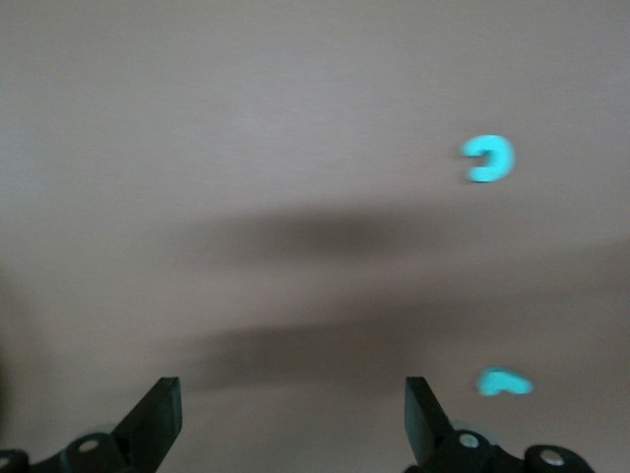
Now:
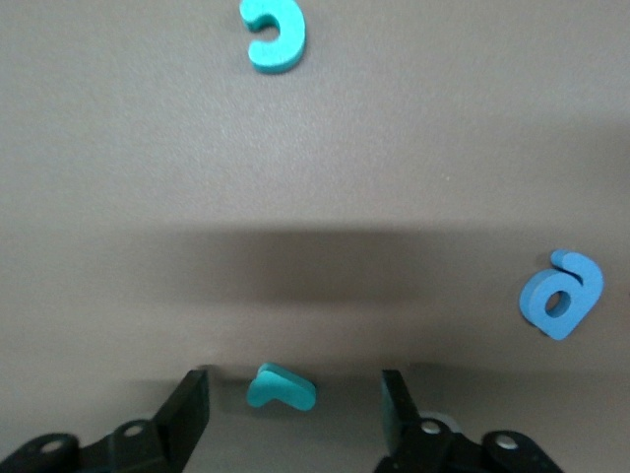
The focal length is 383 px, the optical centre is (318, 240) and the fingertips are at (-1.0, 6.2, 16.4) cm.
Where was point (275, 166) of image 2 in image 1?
[480, 238]
